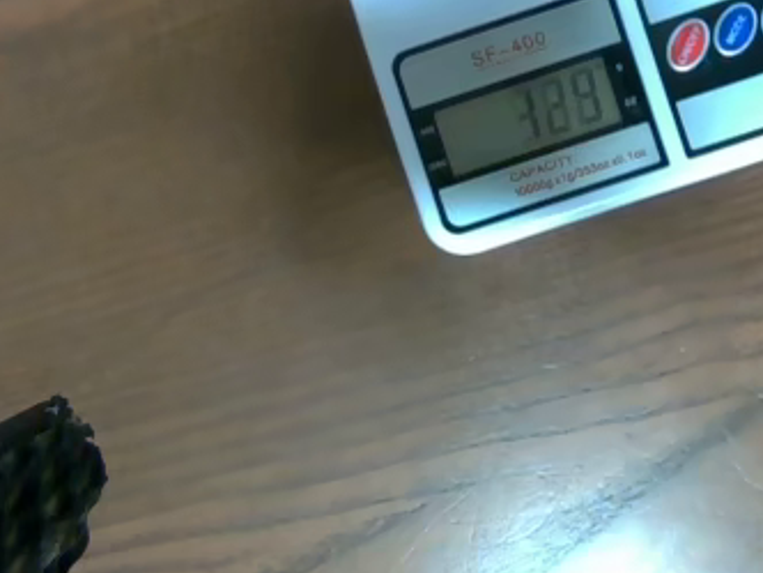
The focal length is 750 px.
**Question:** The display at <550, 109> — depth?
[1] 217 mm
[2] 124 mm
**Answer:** 1

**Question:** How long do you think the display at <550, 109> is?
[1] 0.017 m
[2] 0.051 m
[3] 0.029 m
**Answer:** 2

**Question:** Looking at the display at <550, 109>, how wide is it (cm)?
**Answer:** 2.0 cm

